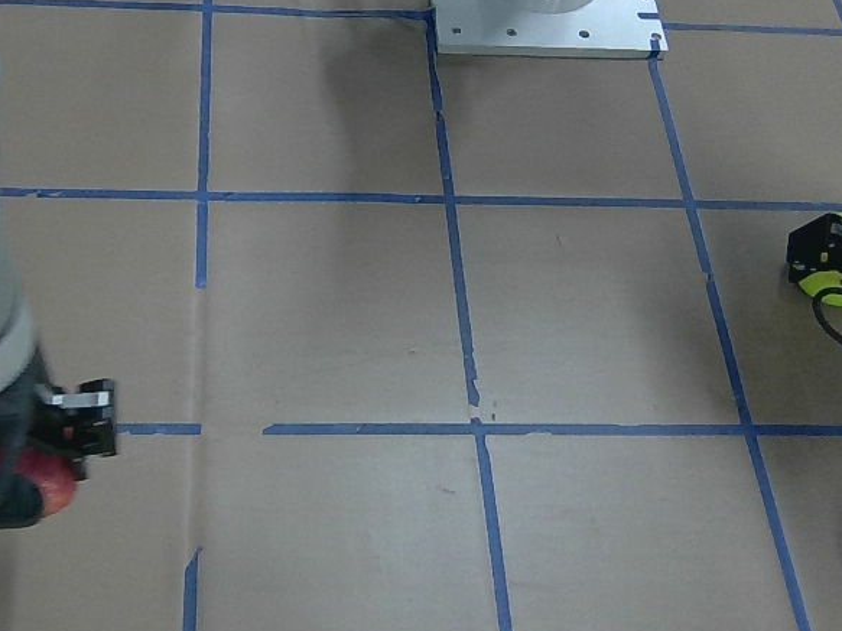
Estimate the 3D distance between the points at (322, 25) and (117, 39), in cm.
22.0
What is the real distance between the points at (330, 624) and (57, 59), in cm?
62.2
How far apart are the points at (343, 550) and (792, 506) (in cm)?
37.9
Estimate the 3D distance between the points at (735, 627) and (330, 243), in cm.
46.5
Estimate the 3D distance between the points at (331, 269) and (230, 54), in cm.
27.5
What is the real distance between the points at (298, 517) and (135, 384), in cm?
18.1
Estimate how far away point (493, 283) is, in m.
0.939
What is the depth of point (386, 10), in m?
1.098
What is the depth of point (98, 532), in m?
0.806
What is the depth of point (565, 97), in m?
1.048
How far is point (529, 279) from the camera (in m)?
0.944
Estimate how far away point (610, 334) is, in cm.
91.5
